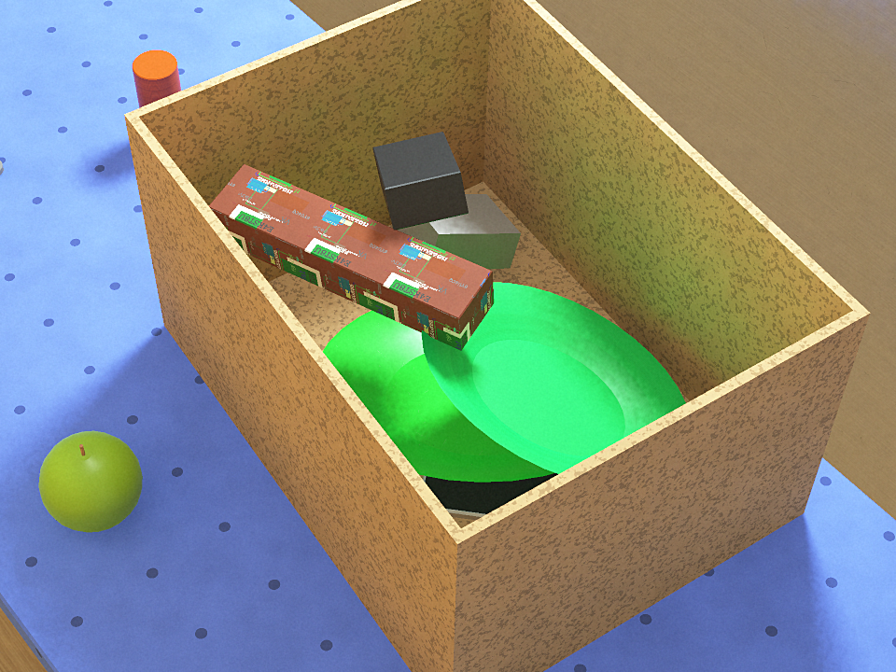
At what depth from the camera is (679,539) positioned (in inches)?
41.48

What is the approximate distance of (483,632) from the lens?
0.976 meters

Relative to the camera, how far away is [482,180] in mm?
1354

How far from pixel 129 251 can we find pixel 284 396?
31.6 centimetres

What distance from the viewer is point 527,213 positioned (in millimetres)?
1310

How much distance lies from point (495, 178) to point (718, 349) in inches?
10.98

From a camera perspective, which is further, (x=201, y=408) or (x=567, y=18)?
(x=567, y=18)

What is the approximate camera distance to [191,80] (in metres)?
1.434

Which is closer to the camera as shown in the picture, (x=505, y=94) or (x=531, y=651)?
(x=531, y=651)

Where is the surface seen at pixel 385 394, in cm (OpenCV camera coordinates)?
(-4.5, 4.2, 118.4)

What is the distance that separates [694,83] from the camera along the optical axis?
1536 mm

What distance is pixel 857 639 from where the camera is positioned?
3.583 feet

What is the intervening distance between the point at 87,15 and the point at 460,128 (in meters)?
0.413

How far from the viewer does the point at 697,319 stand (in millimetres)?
1152

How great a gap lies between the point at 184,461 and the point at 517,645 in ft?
0.984

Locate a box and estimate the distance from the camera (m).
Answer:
(356, 257), 1.075 m

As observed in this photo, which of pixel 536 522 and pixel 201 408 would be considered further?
pixel 201 408

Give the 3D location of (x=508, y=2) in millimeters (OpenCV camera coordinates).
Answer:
(44, -243, 1188)
